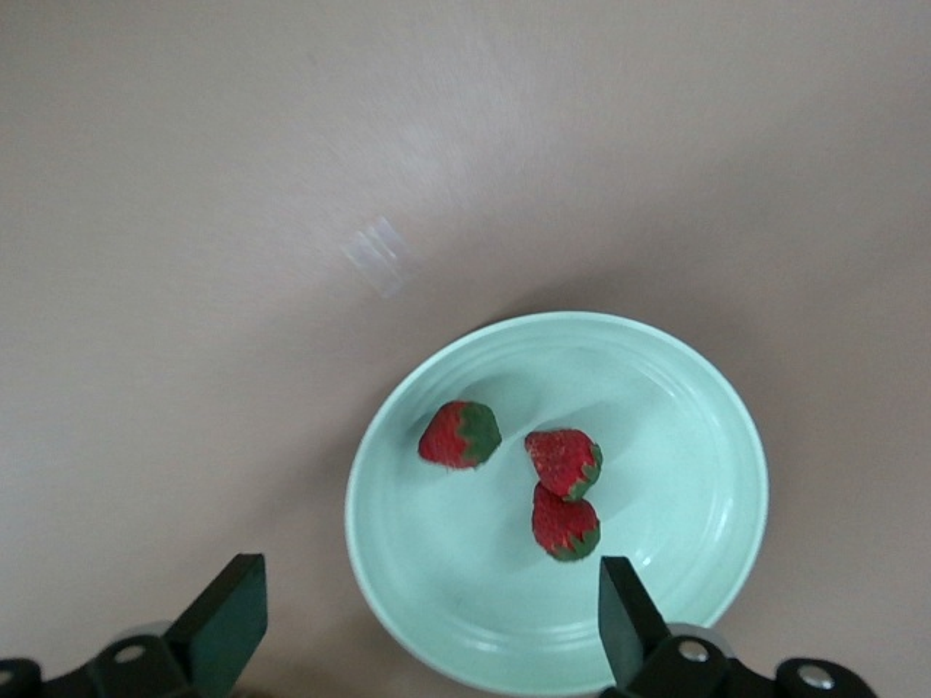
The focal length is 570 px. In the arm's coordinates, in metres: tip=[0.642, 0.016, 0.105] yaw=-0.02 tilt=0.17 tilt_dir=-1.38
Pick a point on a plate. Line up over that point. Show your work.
Plate: at (437, 560)
Spot straight below the gripper: (439, 450)
Offset right in the image ≈ -0.004 m
Offset up in the image ≈ -0.069 m
Image right, in the arm's axes = (cos(yaw), sin(yaw)) = (cos(-0.02), sin(-0.02)) = (1.000, -0.020)
Image up, in the arm's axes = (-sin(yaw), cos(yaw)) = (0.020, 1.000)
Move = offset right * image right + offset up * image up = -0.004 * (1.000, -0.020) + (-0.069) * (0.020, 1.000) = (-0.005, -0.069) m
Target = tip + move = (0.642, 0.016) + (-0.005, -0.069) = (0.637, -0.053) m
Length of the move = sqrt((-0.005)^2 + (-0.069)^2) = 0.069 m
Lined up before moving (within 0.02 m)? 0.069 >= 0.02, so no
